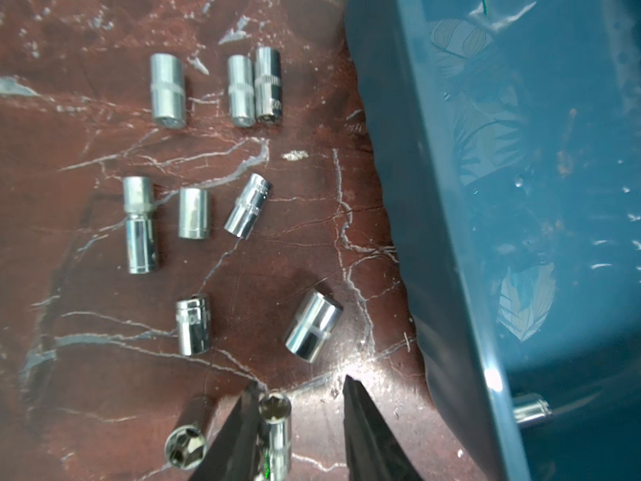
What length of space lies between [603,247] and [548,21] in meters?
0.110

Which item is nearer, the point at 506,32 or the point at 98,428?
the point at 98,428

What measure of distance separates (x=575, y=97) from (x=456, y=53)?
66 mm

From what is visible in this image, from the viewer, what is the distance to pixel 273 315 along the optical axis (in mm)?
123

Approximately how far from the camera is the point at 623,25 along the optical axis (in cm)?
14.7

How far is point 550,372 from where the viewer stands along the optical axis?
0.144 meters

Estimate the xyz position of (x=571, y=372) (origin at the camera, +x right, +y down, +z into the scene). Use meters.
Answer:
(0.127, 0.063, 0.146)

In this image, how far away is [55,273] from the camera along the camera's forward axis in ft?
0.351

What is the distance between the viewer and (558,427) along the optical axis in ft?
0.454

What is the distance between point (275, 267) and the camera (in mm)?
123

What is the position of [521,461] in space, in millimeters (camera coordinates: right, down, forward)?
(48, 49, 68)

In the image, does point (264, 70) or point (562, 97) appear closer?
point (264, 70)

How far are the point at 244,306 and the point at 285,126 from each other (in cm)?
7.9

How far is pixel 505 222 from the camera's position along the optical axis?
0.139 meters

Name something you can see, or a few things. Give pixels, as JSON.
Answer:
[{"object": "loose socket", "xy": [275, 433]}]

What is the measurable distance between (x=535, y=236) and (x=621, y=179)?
0.182ft

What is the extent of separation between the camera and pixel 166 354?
0.116 meters
